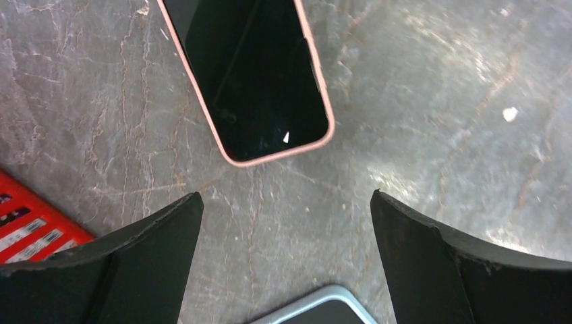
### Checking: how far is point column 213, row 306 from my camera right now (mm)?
260 mm

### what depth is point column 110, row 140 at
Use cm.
21.4 cm

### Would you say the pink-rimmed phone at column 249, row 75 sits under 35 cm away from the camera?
yes

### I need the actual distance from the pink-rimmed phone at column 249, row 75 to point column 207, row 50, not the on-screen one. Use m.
0.029 m

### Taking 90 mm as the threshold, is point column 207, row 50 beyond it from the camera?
yes

